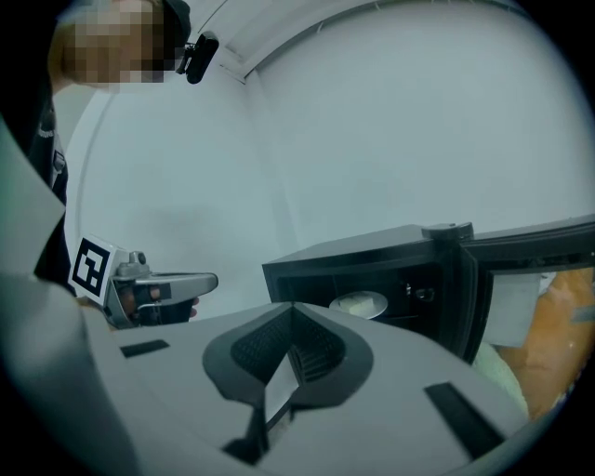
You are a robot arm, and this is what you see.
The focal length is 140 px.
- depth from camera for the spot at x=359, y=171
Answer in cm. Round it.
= 65
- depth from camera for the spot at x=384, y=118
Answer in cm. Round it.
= 54
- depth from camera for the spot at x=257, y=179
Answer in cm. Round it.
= 89
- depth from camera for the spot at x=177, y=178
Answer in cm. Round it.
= 49
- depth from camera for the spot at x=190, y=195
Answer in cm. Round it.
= 53
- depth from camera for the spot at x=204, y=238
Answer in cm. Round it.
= 56
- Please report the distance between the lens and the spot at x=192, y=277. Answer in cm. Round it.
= 16
